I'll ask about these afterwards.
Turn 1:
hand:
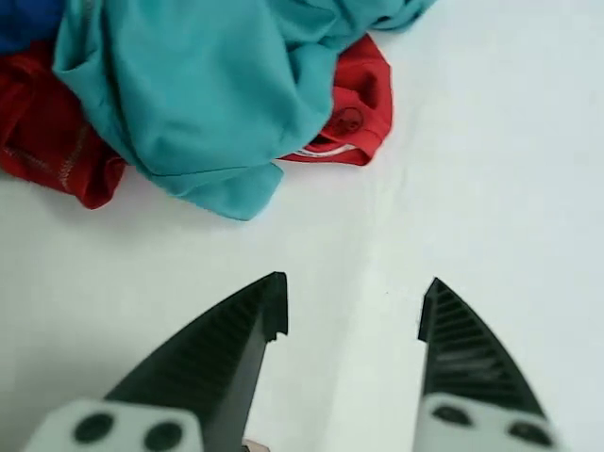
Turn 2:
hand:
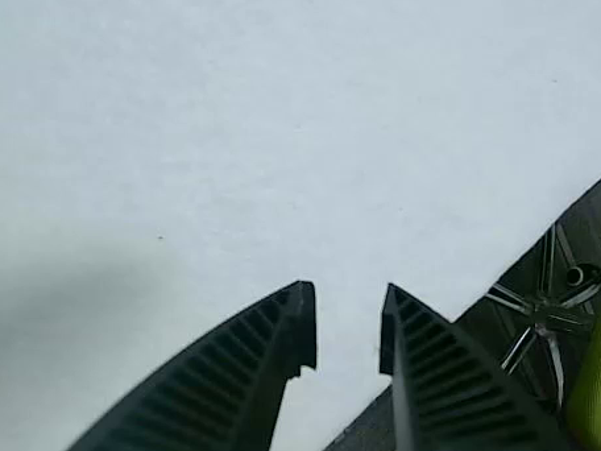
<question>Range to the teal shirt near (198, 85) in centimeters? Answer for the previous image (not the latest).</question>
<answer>18.9 cm</answer>
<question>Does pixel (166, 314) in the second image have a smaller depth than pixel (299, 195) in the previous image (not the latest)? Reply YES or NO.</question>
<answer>YES</answer>
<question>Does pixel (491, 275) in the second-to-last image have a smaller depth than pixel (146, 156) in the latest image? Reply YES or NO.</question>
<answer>NO</answer>
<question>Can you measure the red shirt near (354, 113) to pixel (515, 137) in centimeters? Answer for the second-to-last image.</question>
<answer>12.5 cm</answer>
